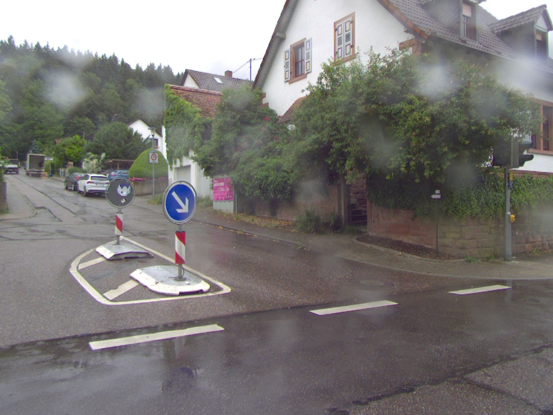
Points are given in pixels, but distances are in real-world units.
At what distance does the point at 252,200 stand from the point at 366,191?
650 cm

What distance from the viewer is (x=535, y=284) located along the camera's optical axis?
43.7 feet

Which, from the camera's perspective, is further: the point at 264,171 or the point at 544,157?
the point at 544,157

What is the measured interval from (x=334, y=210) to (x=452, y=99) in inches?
211

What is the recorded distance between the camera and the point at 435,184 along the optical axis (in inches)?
448

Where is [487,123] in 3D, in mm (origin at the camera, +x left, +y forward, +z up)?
(-4683, 9751, 1818)

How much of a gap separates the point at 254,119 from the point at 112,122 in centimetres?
3788

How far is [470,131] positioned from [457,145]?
0.54 m

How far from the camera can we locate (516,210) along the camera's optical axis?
41.6ft

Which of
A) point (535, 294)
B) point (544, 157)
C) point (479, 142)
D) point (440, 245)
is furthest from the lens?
point (544, 157)

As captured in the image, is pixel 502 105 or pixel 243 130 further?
pixel 243 130

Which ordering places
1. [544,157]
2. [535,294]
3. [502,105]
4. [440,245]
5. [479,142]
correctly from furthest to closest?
[544,157] > [535,294] > [440,245] > [479,142] > [502,105]

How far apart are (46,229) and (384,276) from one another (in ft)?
32.3

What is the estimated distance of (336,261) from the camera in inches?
554

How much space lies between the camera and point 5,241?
9415mm

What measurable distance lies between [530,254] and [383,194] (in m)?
4.19

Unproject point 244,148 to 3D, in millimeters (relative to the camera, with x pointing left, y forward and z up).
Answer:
(1403, 17722, 2425)

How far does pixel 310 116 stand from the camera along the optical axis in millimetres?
11777

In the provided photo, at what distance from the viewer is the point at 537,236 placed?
43.3 ft

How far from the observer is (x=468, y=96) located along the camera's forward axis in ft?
32.4

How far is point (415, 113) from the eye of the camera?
969 centimetres

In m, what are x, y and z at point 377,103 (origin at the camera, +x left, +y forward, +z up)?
(-2.53, 10.74, 2.53)
